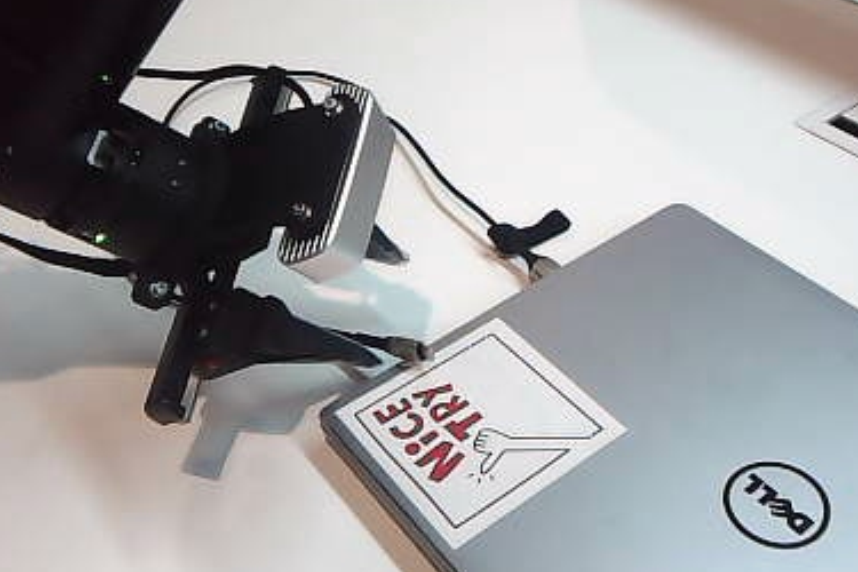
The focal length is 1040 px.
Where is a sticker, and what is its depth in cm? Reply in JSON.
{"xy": [477, 431], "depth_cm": 44.2}
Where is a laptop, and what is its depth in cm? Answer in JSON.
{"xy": [854, 536], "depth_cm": 39.4}
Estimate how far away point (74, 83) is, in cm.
37.4
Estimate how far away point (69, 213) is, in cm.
40.0
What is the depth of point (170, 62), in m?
0.742
